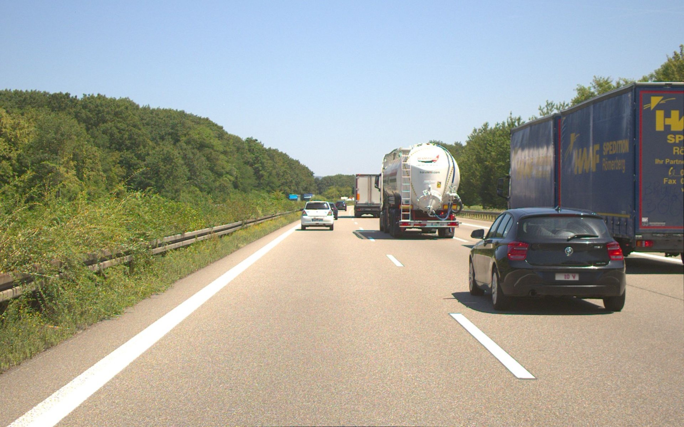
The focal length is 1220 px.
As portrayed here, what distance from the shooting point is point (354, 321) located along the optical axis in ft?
50.5

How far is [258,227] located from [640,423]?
4173 centimetres

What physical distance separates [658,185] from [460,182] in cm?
2237

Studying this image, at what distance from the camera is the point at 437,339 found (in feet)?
43.9

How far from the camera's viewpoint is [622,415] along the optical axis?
875 cm

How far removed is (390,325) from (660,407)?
5.97 metres

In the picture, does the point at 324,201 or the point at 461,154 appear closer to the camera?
the point at 461,154

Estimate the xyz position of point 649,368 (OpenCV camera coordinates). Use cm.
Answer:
(290, 148, 1141)

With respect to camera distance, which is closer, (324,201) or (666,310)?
(666,310)

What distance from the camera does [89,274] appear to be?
15.9 metres

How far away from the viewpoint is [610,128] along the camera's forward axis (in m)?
28.7

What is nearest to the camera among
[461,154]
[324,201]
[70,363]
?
[70,363]

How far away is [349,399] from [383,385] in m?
0.62

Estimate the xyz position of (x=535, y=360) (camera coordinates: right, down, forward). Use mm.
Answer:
(1874, 1442, 11693)

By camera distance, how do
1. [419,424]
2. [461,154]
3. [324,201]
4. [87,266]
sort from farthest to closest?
[324,201] → [461,154] → [87,266] → [419,424]

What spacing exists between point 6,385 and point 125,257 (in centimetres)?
797

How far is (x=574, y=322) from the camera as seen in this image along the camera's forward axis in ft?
50.8

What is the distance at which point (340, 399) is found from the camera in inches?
375

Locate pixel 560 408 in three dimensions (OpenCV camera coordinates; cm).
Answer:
(164, 147, 908)

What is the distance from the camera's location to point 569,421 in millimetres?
8537

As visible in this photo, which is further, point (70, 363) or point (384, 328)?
point (384, 328)

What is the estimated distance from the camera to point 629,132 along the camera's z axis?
1059 inches

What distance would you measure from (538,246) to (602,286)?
913 millimetres
